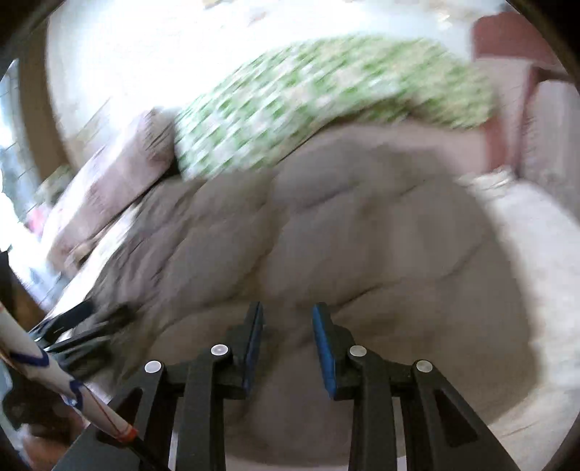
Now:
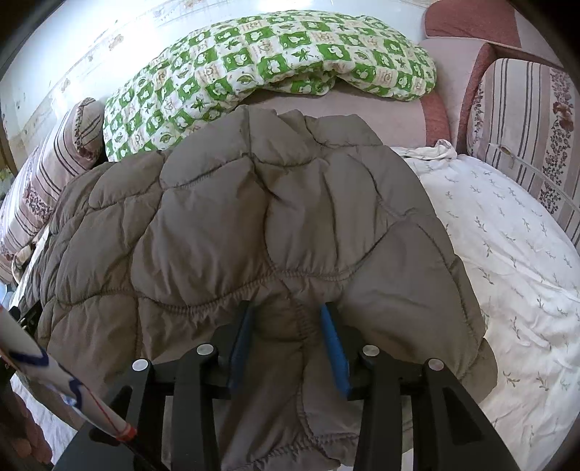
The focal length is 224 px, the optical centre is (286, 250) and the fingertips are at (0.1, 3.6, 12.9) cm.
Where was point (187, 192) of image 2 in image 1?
[312, 212]
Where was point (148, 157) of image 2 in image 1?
[252, 175]
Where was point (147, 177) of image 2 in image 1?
[259, 195]
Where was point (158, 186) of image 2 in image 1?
[274, 204]
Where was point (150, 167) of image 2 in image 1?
[260, 185]
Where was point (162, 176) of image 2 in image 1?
[277, 195]
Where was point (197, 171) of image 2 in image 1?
[317, 194]
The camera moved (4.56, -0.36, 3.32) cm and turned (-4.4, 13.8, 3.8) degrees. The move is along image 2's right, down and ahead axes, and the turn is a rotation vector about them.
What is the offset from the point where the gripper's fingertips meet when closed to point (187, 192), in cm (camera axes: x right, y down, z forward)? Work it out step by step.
Same point in image 1: (312, 212)
Lens distortion: too large to triangulate
Estimated depth ≈ 14.7 cm
Right of the camera ≈ -7.1 cm
Down from the camera ≈ -4.2 cm
From the fingertips = (right, down, depth) - fingertips = (-7.1, -4.2, 14.7) - (0.1, 3.6, 12.9) = (-7.2, -7.8, 1.8) cm
If I closed now, would that point be between the fingertips? no
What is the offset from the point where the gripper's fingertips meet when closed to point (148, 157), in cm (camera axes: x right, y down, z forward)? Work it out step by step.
Same point in image 1: (252, 175)
Lens distortion: too large to triangulate
Estimated depth ≈ 18.5 cm
Right of the camera ≈ -14.4 cm
Down from the camera ≈ -9.6 cm
From the fingertips = (right, down, depth) - fingertips = (-14.4, -9.6, 18.5) - (0.1, 3.6, 12.9) = (-14.5, -13.2, 5.6) cm
If I closed now, would that point be between the fingertips? no
